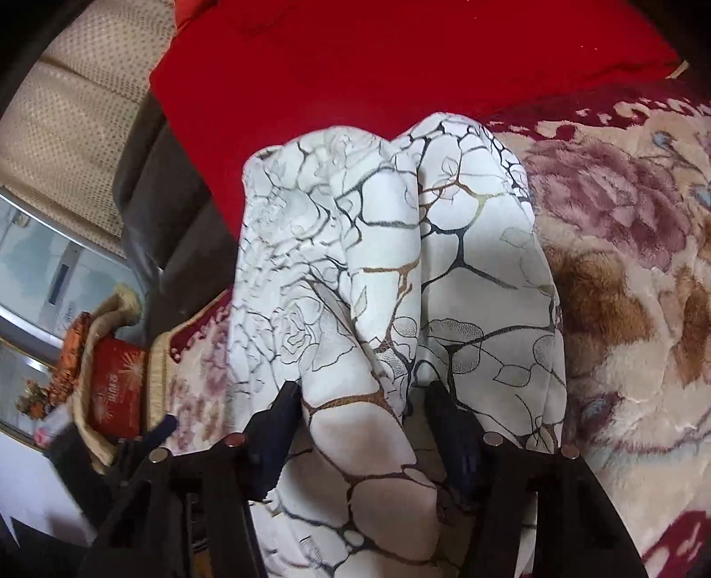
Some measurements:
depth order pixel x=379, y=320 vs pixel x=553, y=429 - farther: pixel x=379, y=320
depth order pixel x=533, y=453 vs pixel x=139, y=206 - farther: pixel x=139, y=206
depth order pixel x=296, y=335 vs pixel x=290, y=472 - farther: pixel x=296, y=335
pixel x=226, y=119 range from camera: 0.386 m
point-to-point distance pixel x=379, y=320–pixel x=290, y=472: 0.074 m
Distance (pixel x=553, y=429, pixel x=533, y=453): 0.026 m
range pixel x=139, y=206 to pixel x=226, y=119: 0.462 m
